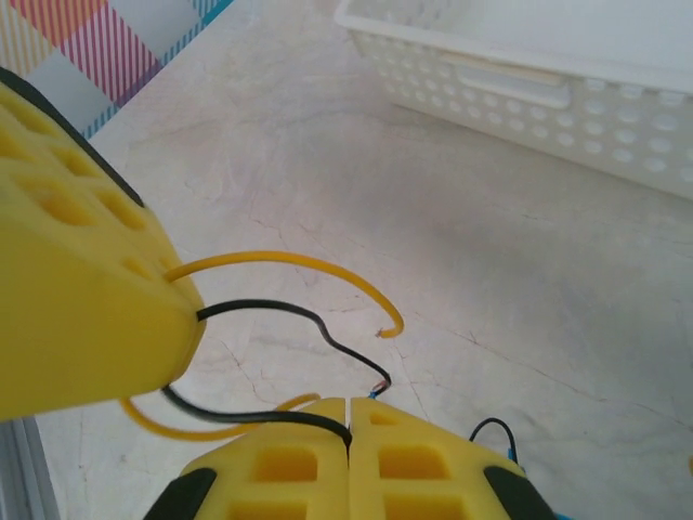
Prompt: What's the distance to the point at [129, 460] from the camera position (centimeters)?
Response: Depth: 27.1 centimeters.

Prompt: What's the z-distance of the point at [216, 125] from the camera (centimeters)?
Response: About 42.7 centimeters from the camera.

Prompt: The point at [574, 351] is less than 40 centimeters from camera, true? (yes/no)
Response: Yes

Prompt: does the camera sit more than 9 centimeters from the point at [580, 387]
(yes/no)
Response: Yes

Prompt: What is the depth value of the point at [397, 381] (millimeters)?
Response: I'd estimate 227 millimeters.

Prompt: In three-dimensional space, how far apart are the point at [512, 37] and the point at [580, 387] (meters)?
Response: I'd say 0.253 meters.

